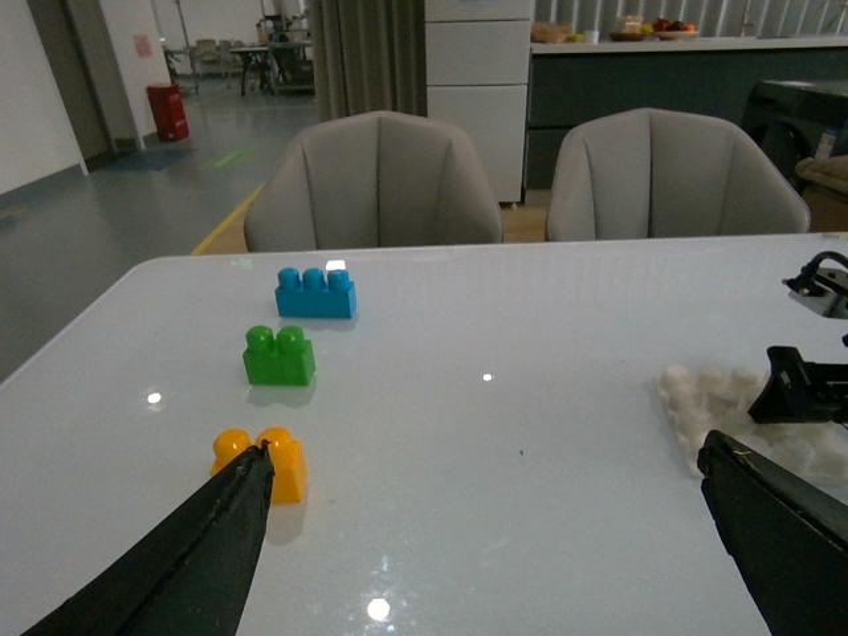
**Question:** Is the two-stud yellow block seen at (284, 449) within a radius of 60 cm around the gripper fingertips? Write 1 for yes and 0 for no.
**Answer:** 1

